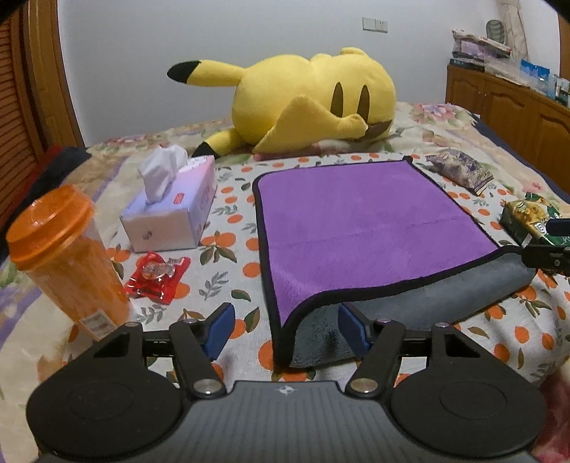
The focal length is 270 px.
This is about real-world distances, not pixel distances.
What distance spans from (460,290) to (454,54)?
2015mm

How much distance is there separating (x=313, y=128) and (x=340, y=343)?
16.20 inches

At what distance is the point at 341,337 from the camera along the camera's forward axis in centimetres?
17.9

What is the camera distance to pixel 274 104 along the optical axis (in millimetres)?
472

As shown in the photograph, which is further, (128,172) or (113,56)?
(113,56)

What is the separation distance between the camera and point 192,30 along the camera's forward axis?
1.060 metres

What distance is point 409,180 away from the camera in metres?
0.394

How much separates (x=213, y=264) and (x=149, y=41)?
5.265ft

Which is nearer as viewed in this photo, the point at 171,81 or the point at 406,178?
the point at 406,178

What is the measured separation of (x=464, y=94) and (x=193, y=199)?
1902mm

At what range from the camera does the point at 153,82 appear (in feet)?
3.990

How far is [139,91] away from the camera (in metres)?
1.228

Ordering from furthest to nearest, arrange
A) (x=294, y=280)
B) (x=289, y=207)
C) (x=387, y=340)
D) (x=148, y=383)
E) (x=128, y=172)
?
(x=128, y=172), (x=289, y=207), (x=294, y=280), (x=387, y=340), (x=148, y=383)

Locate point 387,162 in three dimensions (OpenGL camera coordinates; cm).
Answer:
(18.5, 15.5, -44.9)

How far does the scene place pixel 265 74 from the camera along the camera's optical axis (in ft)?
1.533

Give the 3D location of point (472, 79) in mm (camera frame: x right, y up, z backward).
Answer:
(1194, 1073, -1130)

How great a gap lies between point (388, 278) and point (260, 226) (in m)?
0.158

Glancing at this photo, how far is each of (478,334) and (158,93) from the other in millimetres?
1762

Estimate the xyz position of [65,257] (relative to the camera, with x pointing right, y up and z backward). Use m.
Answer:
(-0.148, -0.007, -0.130)

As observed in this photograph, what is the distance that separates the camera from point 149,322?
0.722 ft

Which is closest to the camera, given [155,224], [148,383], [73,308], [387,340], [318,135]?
[148,383]

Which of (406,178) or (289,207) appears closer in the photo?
(289,207)

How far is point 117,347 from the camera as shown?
0.257 ft
